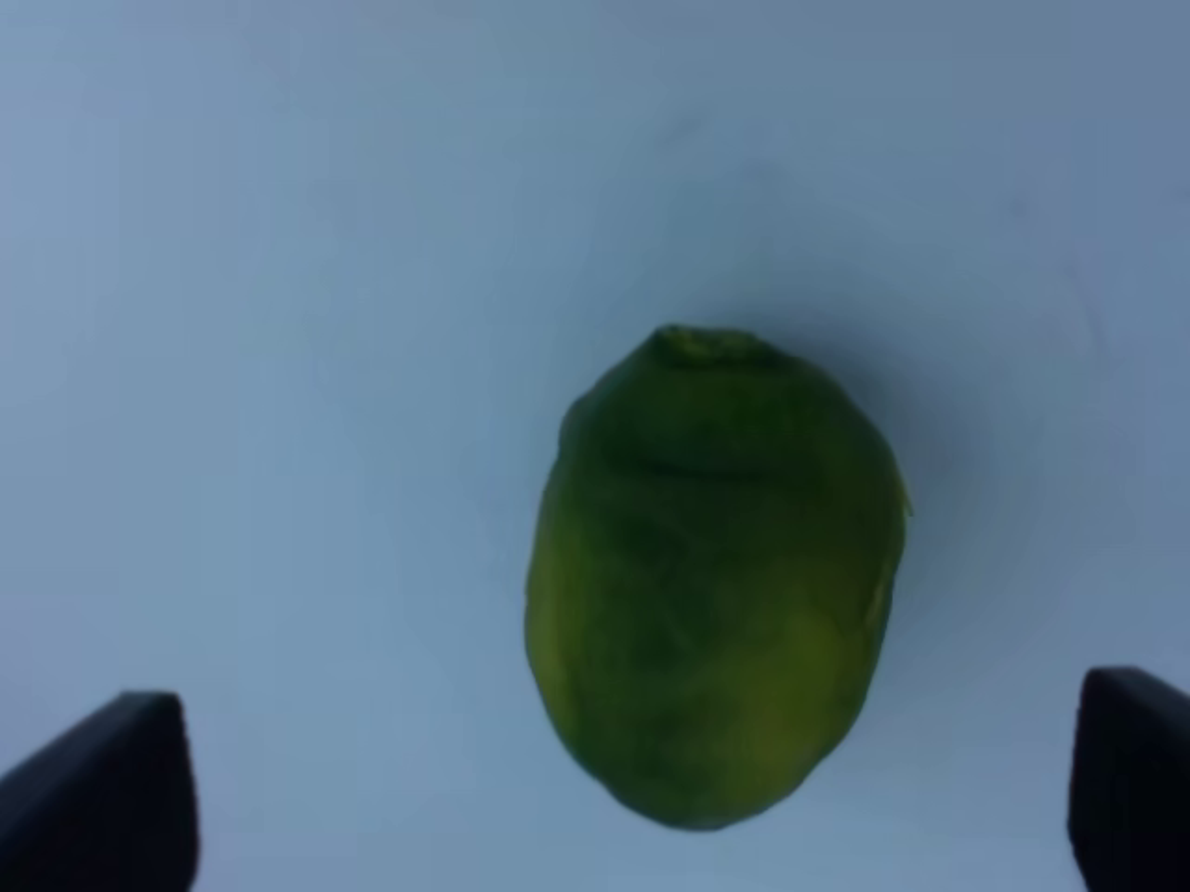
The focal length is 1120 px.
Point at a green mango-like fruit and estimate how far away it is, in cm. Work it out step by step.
Location: (716, 549)
Edges: (650, 817), (768, 344)
Apparent span = sqrt((768 - 650)^2 + (817 - 344)^2) = 487 px
Physical span ≈ 7.7 cm
Depth = focal length * physical span / apparent span = 1120 * 7.7 / 487 = 17.7 cm
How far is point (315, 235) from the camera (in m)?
0.225
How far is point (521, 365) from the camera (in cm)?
22.4
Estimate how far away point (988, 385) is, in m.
0.214
